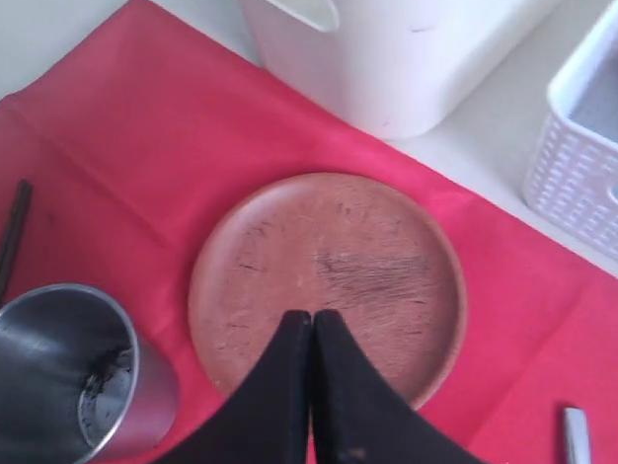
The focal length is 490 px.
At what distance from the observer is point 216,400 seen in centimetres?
26.5

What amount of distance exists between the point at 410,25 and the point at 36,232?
26.5cm

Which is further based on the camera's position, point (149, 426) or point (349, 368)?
point (149, 426)

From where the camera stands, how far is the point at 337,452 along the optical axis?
0.066m

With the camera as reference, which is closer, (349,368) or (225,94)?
(349,368)

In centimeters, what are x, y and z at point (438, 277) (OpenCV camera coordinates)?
(7.2, 2.5, 27.0)

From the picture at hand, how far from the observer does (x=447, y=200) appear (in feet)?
0.961

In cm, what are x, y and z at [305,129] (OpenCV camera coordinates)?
(-0.2, -7.0, 32.8)

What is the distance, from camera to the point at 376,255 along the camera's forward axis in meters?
0.282

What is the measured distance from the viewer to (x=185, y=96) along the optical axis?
0.351 metres

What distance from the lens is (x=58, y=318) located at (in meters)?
0.233

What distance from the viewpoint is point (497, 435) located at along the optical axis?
24.1 cm

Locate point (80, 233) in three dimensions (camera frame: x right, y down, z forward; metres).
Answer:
(-0.148, 0.001, 0.319)

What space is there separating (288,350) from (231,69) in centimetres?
29.9

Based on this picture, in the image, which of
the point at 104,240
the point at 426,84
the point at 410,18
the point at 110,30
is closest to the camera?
the point at 410,18

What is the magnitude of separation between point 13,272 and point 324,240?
7.86 inches

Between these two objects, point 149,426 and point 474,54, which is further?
point 474,54

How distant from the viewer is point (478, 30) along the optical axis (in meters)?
0.256

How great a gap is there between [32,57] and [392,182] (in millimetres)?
314

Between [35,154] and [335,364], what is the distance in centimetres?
33.3

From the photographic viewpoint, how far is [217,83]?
35.1 centimetres

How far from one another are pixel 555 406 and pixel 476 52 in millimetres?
193

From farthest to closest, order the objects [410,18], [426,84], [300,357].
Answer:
[426,84] > [410,18] > [300,357]
